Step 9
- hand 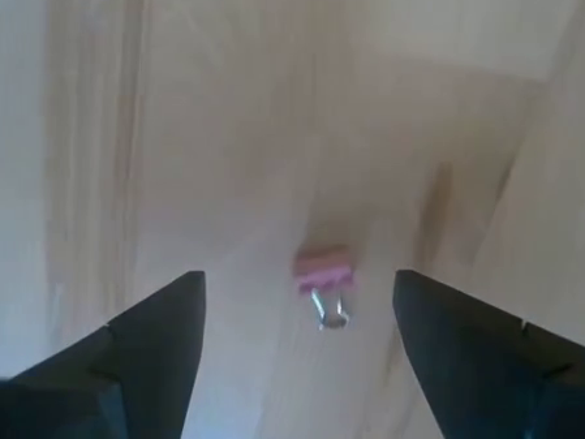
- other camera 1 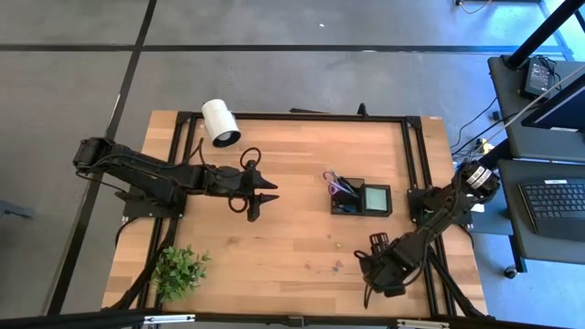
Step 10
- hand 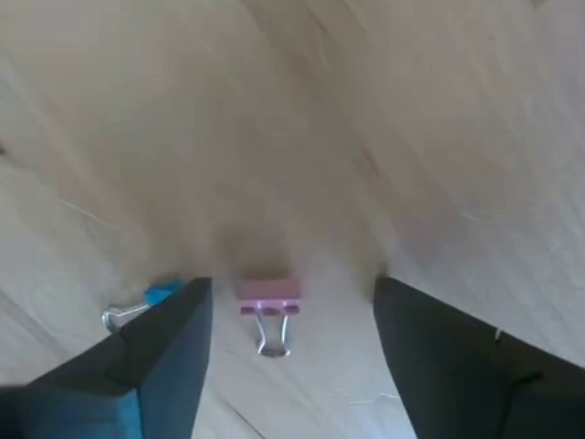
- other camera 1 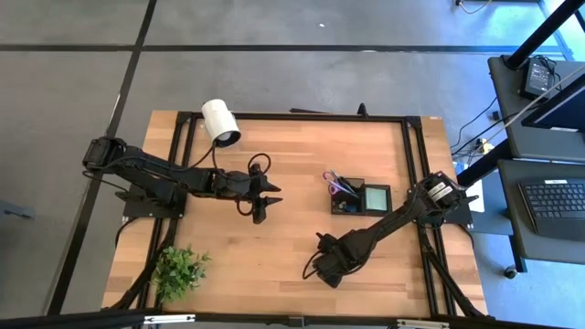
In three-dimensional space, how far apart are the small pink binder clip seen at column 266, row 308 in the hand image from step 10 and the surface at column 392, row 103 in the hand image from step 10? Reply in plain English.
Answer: The segment joining the small pink binder clip seen at column 266, row 308 in the hand image from step 10 and the surface at column 392, row 103 in the hand image from step 10 has a length of 5.5 centimetres.
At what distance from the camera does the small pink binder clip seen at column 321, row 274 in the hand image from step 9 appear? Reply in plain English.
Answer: The small pink binder clip seen at column 321, row 274 in the hand image from step 9 sits 11.5 centimetres from the camera.
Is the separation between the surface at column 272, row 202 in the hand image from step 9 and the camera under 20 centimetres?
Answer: Yes
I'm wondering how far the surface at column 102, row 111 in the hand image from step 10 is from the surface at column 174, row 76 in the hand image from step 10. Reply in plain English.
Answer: The distance from the surface at column 174, row 76 in the hand image from step 10 to the surface at column 102, row 111 in the hand image from step 10 is 1.7 centimetres.
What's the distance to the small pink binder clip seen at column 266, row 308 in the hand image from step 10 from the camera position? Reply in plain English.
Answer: From where the picture was taken, the small pink binder clip seen at column 266, row 308 in the hand image from step 10 is about 10.3 centimetres away.
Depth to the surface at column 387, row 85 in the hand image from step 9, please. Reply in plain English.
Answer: The scene depth at the surface at column 387, row 85 in the hand image from step 9 is 9.8 centimetres.
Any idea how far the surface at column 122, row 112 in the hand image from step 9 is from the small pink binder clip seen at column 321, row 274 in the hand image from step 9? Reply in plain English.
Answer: The surface at column 122, row 112 in the hand image from step 9 and the small pink binder clip seen at column 321, row 274 in the hand image from step 9 sit about 6.5 centimetres from each other.
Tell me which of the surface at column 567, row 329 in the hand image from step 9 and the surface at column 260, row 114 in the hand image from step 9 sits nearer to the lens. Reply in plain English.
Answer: Measured from the camera, the closer of the surface at column 567, row 329 in the hand image from step 9 and the surface at column 260, row 114 in the hand image from step 9 is the surface at column 260, row 114 in the hand image from step 9.
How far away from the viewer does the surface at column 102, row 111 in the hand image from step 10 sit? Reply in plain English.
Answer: The range from the camera to the surface at column 102, row 111 in the hand image from step 10 is 8.7 centimetres.
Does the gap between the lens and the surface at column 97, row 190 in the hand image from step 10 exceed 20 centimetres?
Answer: No
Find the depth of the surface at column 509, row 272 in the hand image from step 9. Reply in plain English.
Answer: The camera's distance to the surface at column 509, row 272 in the hand image from step 9 comes out to 11.5 centimetres.
